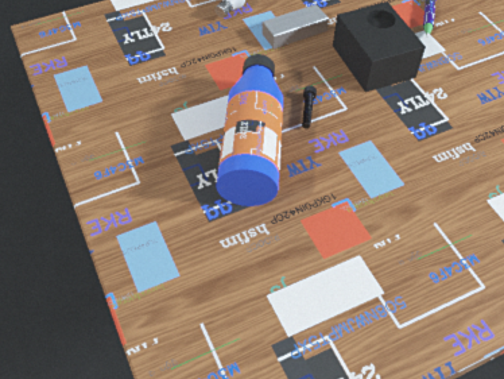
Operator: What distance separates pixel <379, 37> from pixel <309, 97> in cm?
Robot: 8.7 cm.
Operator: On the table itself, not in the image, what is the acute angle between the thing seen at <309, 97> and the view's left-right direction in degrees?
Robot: 82 degrees.
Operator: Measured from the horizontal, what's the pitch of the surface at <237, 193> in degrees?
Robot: 90 degrees.
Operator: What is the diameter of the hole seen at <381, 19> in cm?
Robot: 2.8 cm.
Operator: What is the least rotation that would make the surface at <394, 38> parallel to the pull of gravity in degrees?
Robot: 90 degrees.
